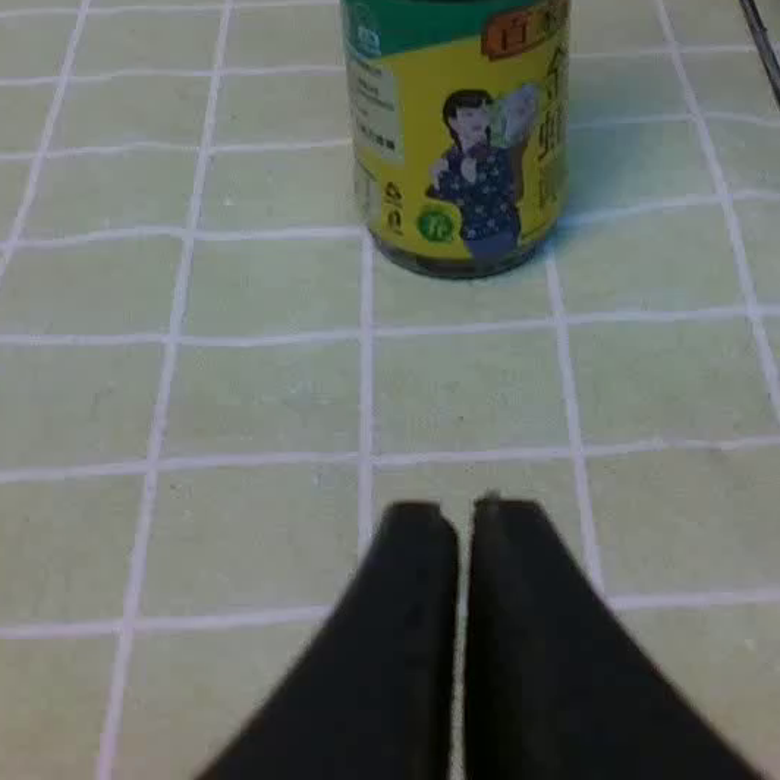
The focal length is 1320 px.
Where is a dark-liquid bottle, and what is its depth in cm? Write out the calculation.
Location: (458, 18)
Edges: (340, 2), (569, 2)
Size in pixels = 569 - 340 = 229 px
Physical size ≈ 5.2 cm
Distance from the camera = focal length · physical size / size in pixels = 1320 · 5.2 / 229 = 30.0 cm
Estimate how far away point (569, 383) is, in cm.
31.5
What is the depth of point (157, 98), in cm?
40.7
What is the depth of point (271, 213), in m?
0.36
